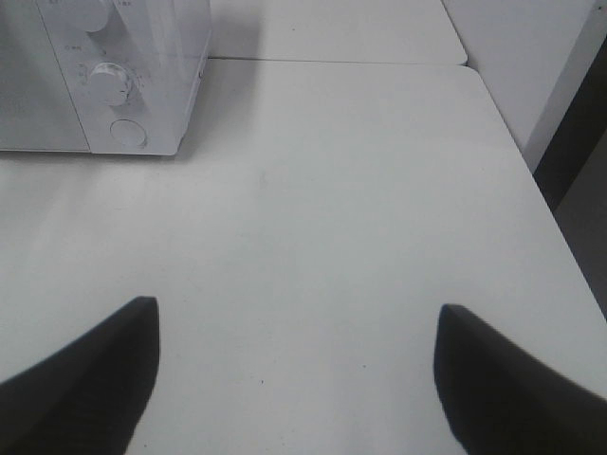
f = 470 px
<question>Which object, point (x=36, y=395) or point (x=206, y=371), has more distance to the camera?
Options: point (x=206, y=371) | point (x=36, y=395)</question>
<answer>point (x=206, y=371)</answer>
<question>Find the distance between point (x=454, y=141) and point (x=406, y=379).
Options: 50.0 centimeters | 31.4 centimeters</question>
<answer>31.4 centimeters</answer>
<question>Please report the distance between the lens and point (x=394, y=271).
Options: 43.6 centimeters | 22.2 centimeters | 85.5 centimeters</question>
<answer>43.6 centimeters</answer>
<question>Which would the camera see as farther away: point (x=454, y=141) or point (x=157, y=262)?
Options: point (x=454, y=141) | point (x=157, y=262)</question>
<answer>point (x=454, y=141)</answer>
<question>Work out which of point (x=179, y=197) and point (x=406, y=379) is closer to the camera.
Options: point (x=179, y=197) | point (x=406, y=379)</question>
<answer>point (x=406, y=379)</answer>
